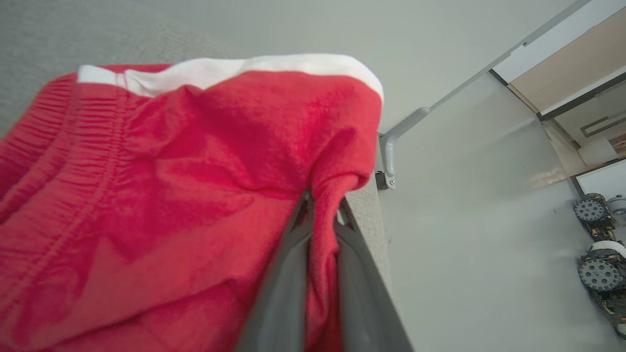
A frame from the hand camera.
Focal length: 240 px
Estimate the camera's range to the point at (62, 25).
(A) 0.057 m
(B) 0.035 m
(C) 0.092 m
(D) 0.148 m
D
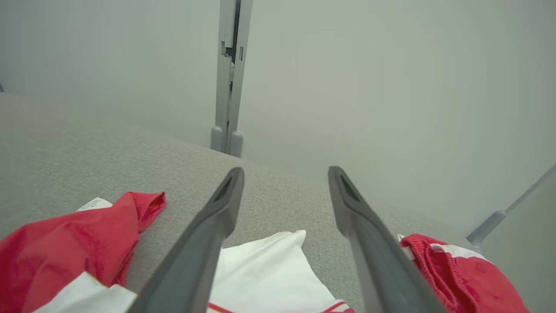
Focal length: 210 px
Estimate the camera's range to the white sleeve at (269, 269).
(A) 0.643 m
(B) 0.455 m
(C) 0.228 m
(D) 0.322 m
C
